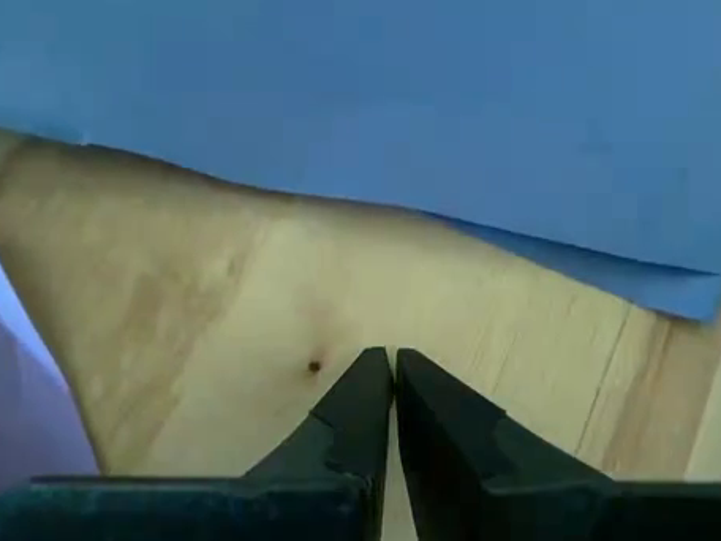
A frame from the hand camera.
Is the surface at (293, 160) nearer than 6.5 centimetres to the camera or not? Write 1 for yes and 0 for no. 0
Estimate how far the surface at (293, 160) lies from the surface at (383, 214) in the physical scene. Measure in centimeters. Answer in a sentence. The direct distance between the surface at (383, 214) and the surface at (293, 160) works out to 2.3 centimetres.
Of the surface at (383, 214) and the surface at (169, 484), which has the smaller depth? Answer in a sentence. Measured from the camera, the closer of the surface at (383, 214) and the surface at (169, 484) is the surface at (169, 484).
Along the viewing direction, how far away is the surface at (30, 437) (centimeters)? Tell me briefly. The surface at (30, 437) sits 8.3 centimetres from the camera.
